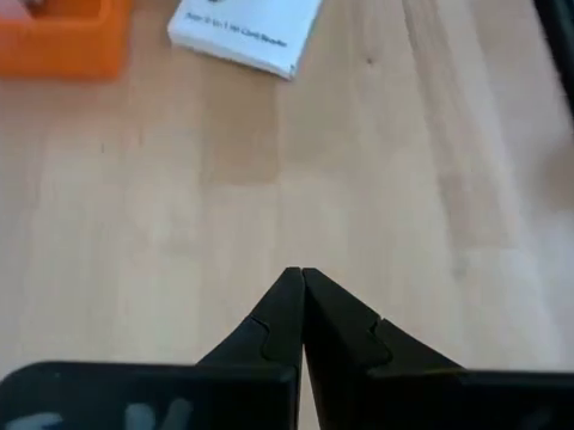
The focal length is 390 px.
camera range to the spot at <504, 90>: 0.263 meters
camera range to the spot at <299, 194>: 0.227 meters
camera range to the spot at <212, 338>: 0.196 meters
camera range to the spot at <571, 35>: 0.277 meters
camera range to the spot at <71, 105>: 0.233 meters
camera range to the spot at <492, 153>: 0.247 meters
